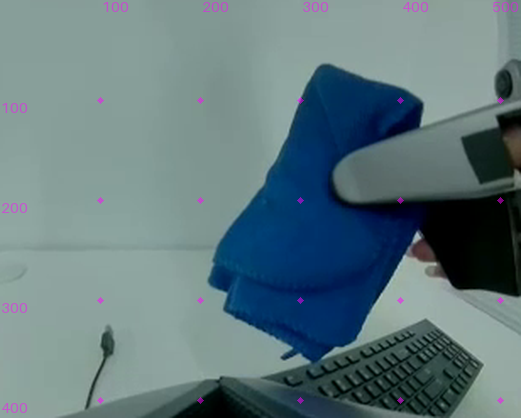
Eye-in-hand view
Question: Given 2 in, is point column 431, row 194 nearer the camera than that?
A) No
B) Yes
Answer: A) No

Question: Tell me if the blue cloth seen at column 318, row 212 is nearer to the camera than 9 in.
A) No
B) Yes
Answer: B) Yes

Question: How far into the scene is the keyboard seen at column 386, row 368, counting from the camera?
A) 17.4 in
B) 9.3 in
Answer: B) 9.3 in

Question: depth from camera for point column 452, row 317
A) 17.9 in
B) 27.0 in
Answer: A) 17.9 in

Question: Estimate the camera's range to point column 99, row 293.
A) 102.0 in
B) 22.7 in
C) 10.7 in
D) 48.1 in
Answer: C) 10.7 in

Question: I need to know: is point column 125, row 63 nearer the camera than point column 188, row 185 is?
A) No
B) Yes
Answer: B) Yes

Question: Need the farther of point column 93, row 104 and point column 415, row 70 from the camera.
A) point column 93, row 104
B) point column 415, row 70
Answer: B) point column 415, row 70

